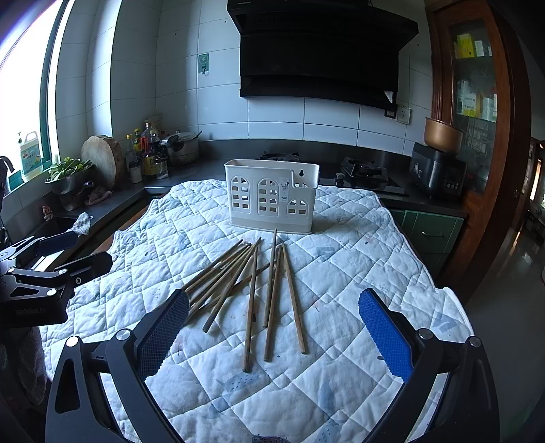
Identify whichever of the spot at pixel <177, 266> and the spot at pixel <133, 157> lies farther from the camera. The spot at pixel <133, 157>.
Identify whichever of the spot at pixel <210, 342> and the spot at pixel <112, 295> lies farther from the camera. The spot at pixel <112, 295>.
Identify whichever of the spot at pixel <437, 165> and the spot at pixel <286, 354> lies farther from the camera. The spot at pixel <437, 165>.
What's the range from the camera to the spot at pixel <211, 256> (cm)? 38.8 cm.
